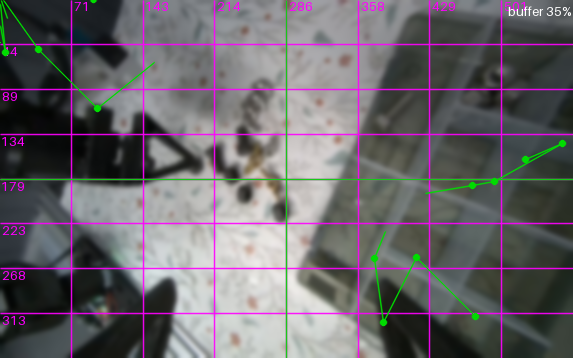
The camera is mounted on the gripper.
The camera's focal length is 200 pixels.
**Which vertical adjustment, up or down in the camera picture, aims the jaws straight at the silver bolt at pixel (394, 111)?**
Up.

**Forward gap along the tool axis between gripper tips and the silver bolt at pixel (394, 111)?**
Roughly 18.1 cm.

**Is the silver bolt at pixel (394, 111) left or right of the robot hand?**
Right.

